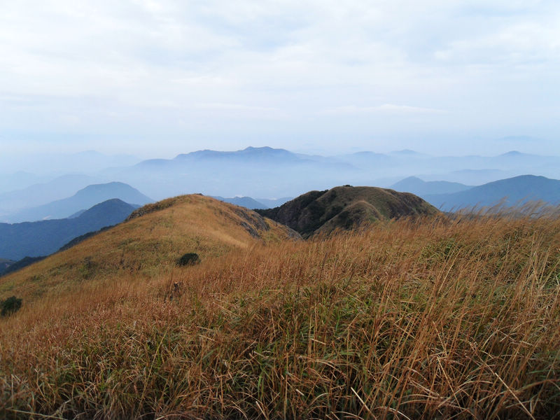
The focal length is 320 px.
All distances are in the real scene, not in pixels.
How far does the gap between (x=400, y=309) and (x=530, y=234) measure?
193 inches

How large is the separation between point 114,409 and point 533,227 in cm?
817

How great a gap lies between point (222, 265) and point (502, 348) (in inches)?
244

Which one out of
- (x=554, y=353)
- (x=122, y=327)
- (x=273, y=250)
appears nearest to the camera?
(x=554, y=353)

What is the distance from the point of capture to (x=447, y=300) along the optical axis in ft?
11.8

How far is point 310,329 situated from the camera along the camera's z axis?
3572mm

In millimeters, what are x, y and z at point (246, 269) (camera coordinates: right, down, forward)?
(-702, 1249, 6766)

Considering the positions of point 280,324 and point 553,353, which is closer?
point 553,353

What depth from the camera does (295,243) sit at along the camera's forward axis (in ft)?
32.8

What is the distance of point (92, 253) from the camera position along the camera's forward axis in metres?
26.0

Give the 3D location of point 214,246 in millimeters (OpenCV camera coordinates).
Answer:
(-5479, 3018, 26812)

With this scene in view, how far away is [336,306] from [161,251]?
22882mm

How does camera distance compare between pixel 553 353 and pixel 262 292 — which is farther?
pixel 262 292

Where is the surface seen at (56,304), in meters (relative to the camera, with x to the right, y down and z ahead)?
(-6.43, 2.73, 9.20)

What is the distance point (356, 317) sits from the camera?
11.6 feet

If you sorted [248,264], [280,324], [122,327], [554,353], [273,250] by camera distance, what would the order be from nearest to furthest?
[554,353], [280,324], [122,327], [248,264], [273,250]

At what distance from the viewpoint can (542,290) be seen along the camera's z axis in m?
4.23

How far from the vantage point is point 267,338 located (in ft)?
12.5

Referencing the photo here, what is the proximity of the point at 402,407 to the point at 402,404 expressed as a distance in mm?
120

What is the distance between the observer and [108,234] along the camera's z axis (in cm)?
3266

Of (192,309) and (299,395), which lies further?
(192,309)

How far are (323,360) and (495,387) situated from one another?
155 centimetres

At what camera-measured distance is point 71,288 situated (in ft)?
60.4
